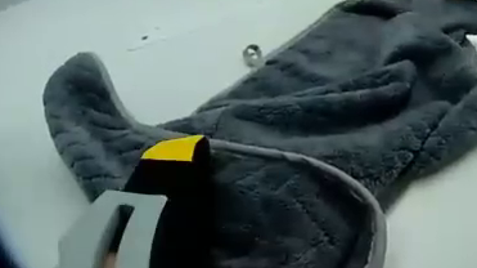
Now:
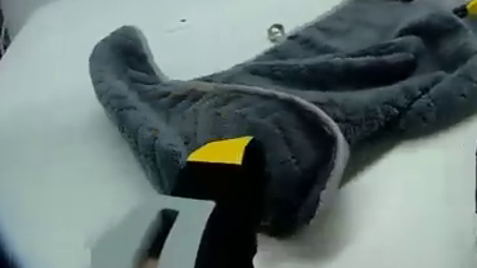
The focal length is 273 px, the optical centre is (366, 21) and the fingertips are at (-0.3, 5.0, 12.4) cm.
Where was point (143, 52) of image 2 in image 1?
[103, 85]
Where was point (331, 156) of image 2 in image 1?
[368, 227]
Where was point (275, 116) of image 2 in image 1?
[290, 185]
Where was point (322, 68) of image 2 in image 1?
[318, 108]
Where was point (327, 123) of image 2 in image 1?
[354, 187]
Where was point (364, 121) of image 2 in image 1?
[384, 173]
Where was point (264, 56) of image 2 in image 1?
[243, 87]
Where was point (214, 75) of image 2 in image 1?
[191, 119]
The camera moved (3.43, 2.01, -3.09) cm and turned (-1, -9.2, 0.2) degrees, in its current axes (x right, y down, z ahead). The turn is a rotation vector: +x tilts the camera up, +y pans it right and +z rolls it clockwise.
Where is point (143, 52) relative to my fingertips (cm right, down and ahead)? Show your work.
Match in image 1: (103, 85)
Lens distortion: too large to triangulate
Depth by eye ≈ 19.2 cm
Right of the camera ≈ -20.9 cm
Down from the camera ≈ 2.8 cm
From the fingertips = (right, down, depth) - fingertips = (-20.9, 2.8, 19.2) - (-0.3, 5.0, 12.4) = (-20.6, -2.2, 6.8) cm
Is that point where the fingertips would close? no
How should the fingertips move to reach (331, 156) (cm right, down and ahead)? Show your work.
Match in image 1: (368, 227)
Lens distortion: noticeable, but triangulation still works here
Corrected for the turn = (368, 227) rotated by (1, 9.2, -0.2) degrees = (413, 222)
Disparity in x = 413 - 331 = 82 px
Pixels from centre = 413 - 366 = 47 px
Depth = (focal length * move right - pixels from centre * move ahead) / disparity = (273 * 3.43 - 47 * (-3.09)) / 82 = (936.39 - (-145.23)) / 82 = 1081.62 / 82 = 13.2 cm
Right of the camera ≈ -1.8 cm
Down from the camera ≈ 7.1 cm
From the fingertips = (right, down, depth) - fingertips = (-1.8, 7.1, 13.2) - (-0.3, 5.0, 12.4) = (-1.5, 2.1, 0.8) cm
Is that point where the fingertips would close? no
